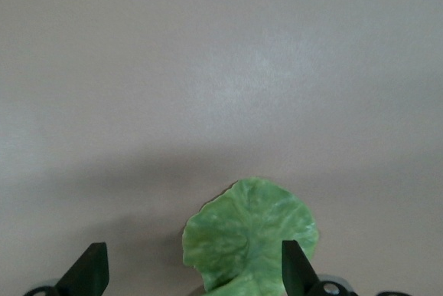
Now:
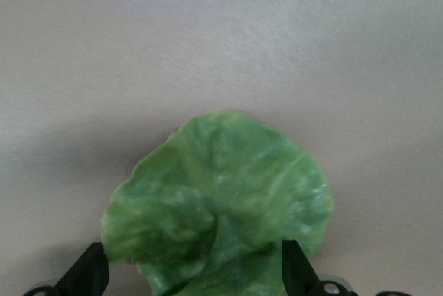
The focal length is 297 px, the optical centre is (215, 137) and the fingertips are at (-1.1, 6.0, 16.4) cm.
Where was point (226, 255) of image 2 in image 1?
[253, 263]
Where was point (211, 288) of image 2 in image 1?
[244, 282]
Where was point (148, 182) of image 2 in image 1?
[210, 215]
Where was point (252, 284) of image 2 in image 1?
[269, 282]
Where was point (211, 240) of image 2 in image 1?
[244, 253]
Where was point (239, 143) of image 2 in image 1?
[265, 197]
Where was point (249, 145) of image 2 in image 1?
[270, 198]
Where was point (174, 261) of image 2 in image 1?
[221, 265]
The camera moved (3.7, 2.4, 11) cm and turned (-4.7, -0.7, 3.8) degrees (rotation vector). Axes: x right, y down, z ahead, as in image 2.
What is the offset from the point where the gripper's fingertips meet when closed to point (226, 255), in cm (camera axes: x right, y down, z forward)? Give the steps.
Match in image 1: (253, 263)
Lens distortion: small
With the camera's turn undone = (253, 263) rotated by (4.7, 0.7, -3.8) degrees = (263, 233)
Parallax in x = 263 − 226 = 37 px
Pixels from centre = 263 − 215 = 48 px
Depth = (focal length × move right − pixels from centre × move ahead) ÷ parallax = (297 × 3.7 − 48 × 11) ÷ 37 = (1098.9 − 528) ÷ 37 = 570.9 ÷ 37 = 15.4 cm
Right of the camera = (x − centre x) × depth ÷ focal length = (226 − 215) × 15.4 ÷ 297 = 0.6 cm
Down from the camera = (y − centre y) × depth ÷ focal length = (255 − 137) × 15.4 ÷ 297 = 6.1 cm
From the fingertips = (right, down, depth) − fingertips = (0.6, 6.1, 15.4) − (-1.1, 6.0, 16.4) = (1.7, 0.1, -1.0) cm
Is that point where the fingertips would close? yes
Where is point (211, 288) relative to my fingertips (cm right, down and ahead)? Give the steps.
Match in image 1: (244, 282)
Lens distortion: small
With the camera's turn undone = (244, 282) rotated by (4.7, 0.7, -3.8) degrees = (255, 251)
Parallax in x = 255 − 211 = 44 px
Pixels from centre = 255 − 215 = 40 px
Depth = (focal length × move right − pixels from centre × move ahead) ÷ parallax = (297 × 3.7 − 40 × 11) ÷ 44 = (1098.9 − 440) ÷ 44 = 658.9 ÷ 44 = 15.0 cm
Right of the camera = (x − centre x) × depth ÷ focal length = (211 − 215) × 15.0 ÷ 297 = -0.2 cm
Down from the camera = (y − centre y) × depth ÷ focal length = (288 − 137) × 15.0 ÷ 297 = 7.6 cm
From the fingertips = (right, down, depth) − fingertips = (-0.2, 7.6, 15.0) − (-1.1, 6.0, 16.4) = (0.9, 1.6, -1.4) cm
Is that point where the fingertips would close? maybe
